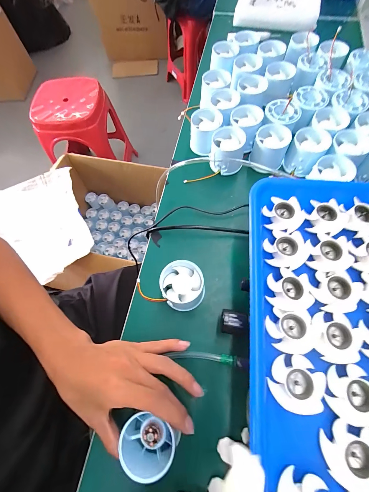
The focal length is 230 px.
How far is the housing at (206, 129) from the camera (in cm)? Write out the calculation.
Opposite edges: (214, 108), (194, 154)
True size ≈ 8.4 cm
Apparent size = √((214 − 194)² + (154 − 108)²) = 50 px
Distance from the camera = focal length × true size / apparent size = 230 × 8.4 / 50 = 38.6 cm
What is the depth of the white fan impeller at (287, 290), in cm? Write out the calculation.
Opposite edges: (265, 298), (314, 298)
True size ≈ 4.9 cm
Apparent size = 314 − 265 = 49 px
Distance from the camera = focal length × true size / apparent size = 230 × 4.9 / 49 = 23.0 cm
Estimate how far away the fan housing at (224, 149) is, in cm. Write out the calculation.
Opposite edges: (227, 125), (227, 175)
True size ≈ 8.0 cm
Apparent size = 175 − 125 = 50 px
Distance from the camera = focal length × true size / apparent size = 230 × 8.0 / 50 = 36.8 cm
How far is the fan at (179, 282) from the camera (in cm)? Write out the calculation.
Opposite edges: (181, 259), (181, 311)
True size ≈ 6.5 cm
Apparent size = 311 − 259 = 52 px
Distance from the camera = focal length × true size / apparent size = 230 × 6.5 / 52 = 28.8 cm
